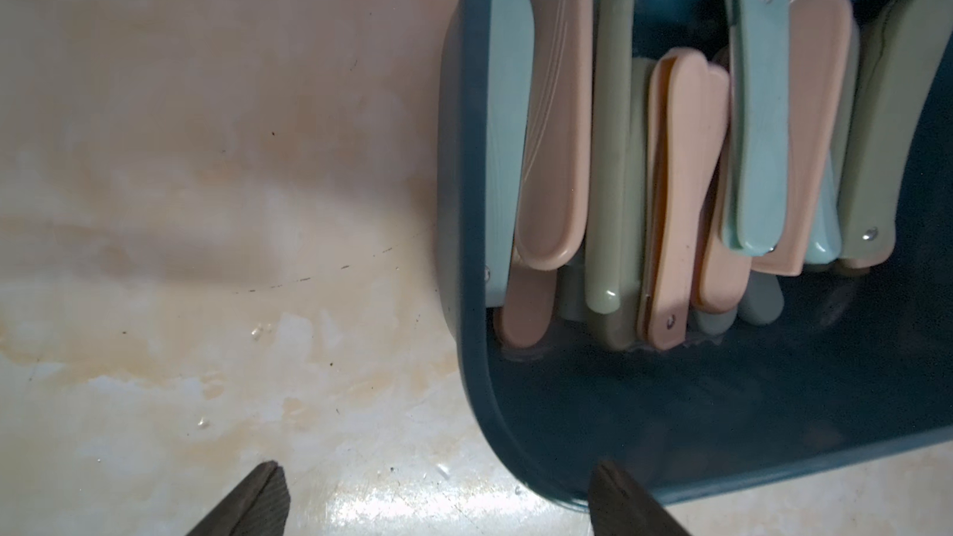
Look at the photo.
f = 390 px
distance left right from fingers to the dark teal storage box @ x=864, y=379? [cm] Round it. 17 to the right
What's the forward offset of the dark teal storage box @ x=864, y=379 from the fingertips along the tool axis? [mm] 57
